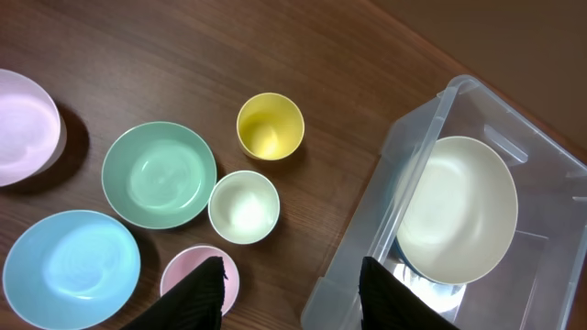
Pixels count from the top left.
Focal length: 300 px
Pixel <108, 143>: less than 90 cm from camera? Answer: Yes
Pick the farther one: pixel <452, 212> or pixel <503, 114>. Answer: pixel <452, 212>
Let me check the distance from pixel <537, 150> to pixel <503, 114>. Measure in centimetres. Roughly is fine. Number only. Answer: 9
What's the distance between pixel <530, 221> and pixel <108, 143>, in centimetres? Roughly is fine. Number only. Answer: 60
